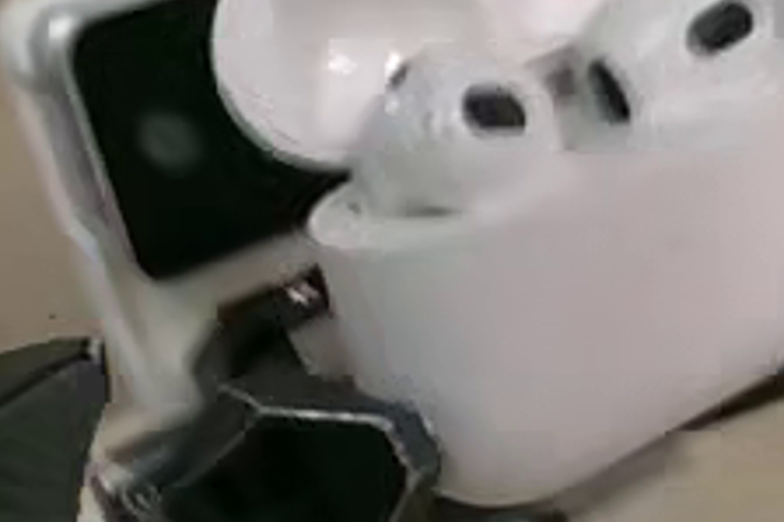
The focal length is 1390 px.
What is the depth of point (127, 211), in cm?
18.9
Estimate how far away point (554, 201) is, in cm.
13.9
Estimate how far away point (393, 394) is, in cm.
15.7
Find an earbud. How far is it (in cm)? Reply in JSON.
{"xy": [680, 40], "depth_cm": 14.3}
